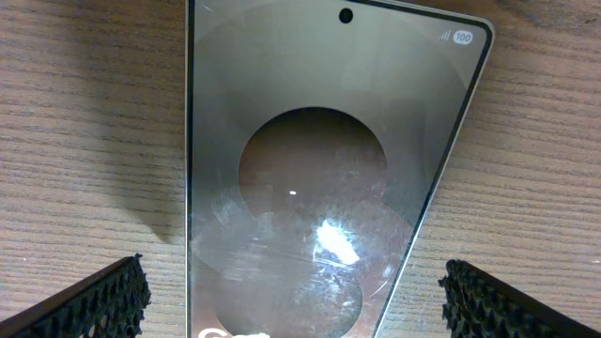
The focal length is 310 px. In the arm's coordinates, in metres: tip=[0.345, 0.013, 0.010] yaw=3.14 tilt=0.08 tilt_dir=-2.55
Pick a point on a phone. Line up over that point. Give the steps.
Phone: pixel (310, 160)
Where the gripper would land: (297, 241)
Error right in the image ~ 0.004 m
Error up in the image ~ 0.032 m
Image right, in the arm's axes = (cos(yaw), sin(yaw)) = (cos(3.14), sin(3.14)) = (-1.000, 0.002)
Image up, in the arm's axes = (-sin(yaw), cos(yaw)) = (-0.002, -1.000)
Move = error right * image right + error up * image up = 0.004 * (-1.000, 0.002) + 0.032 * (-0.002, -1.000) = (-0.004, -0.032) m
Goal = tip + move = (0.345, 0.013) + (-0.004, -0.032) = (0.341, -0.019) m
Length of the move = sqrt((-0.004)**2 + (-0.032)**2) = 0.032 m
Already lined up (within 0.02 m)? 0.032 >= 0.02, so no
